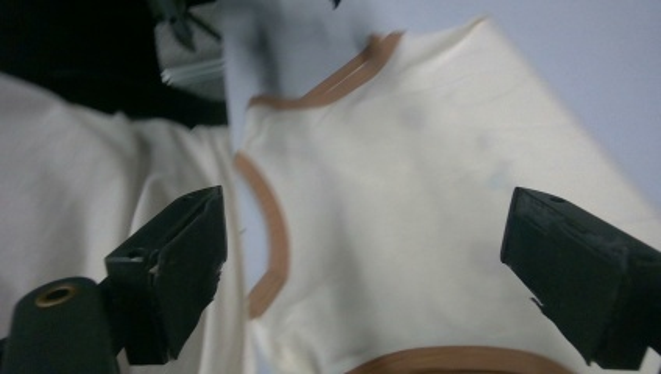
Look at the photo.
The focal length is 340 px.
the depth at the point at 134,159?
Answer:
around 23.7 centimetres
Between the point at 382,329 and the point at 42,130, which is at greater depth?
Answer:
the point at 42,130
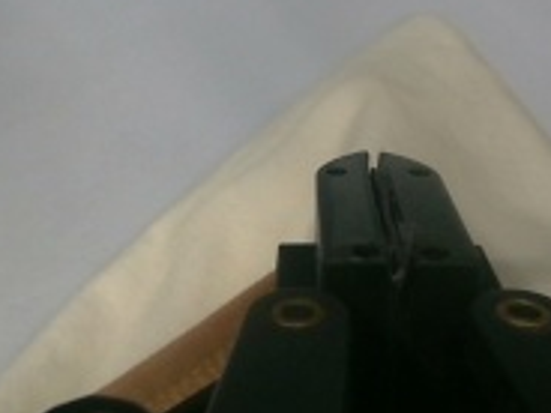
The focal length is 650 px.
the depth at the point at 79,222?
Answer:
around 17.7 centimetres
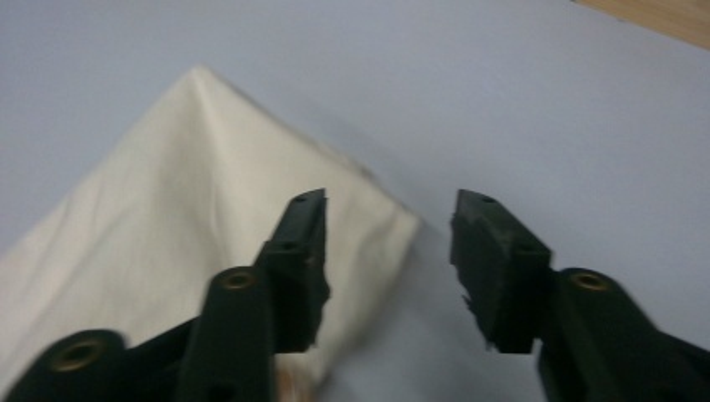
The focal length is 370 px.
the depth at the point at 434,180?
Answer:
around 18.0 centimetres
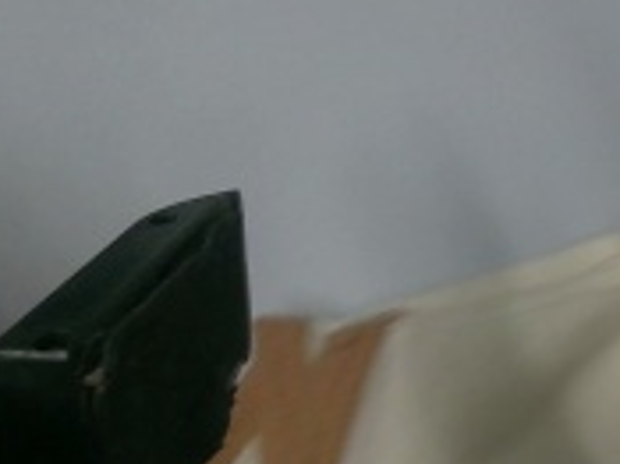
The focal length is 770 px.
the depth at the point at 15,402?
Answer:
around 6.8 centimetres
